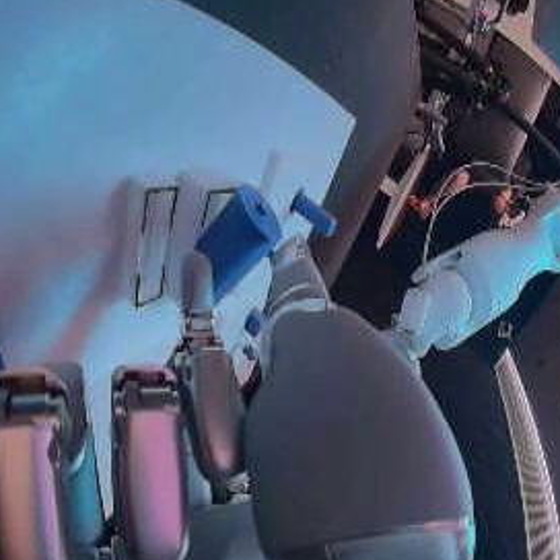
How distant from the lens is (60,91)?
7.0 cm

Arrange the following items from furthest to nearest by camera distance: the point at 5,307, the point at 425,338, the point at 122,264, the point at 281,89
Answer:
the point at 425,338, the point at 281,89, the point at 122,264, the point at 5,307

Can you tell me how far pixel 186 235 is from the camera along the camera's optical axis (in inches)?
5.70

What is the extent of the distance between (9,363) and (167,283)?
0.092 m

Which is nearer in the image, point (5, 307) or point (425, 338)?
point (5, 307)

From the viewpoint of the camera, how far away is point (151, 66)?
0.096 meters

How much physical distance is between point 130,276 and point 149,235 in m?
0.028

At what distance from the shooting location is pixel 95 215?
0.343 feet

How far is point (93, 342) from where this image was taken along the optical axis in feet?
0.430

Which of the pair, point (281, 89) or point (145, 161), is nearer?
point (145, 161)

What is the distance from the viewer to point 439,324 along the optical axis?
1.213ft

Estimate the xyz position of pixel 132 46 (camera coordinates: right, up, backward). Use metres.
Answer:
(-0.053, 0.074, -0.085)

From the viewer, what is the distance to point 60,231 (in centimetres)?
9.2

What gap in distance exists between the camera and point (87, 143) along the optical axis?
8.8cm

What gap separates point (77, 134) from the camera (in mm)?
83

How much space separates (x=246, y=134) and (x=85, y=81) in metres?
0.105

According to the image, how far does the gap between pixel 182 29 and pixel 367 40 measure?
0.751 ft

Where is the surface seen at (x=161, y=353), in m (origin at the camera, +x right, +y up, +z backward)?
(-0.090, -0.043, -0.195)

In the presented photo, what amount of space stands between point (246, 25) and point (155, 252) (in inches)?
4.19

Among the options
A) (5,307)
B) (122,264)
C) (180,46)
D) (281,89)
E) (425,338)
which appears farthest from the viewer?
(425,338)

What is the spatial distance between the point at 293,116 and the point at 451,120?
1.383 metres

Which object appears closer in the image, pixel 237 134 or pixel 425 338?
pixel 237 134

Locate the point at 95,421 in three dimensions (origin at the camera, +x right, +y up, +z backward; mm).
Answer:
(-126, -74, -152)
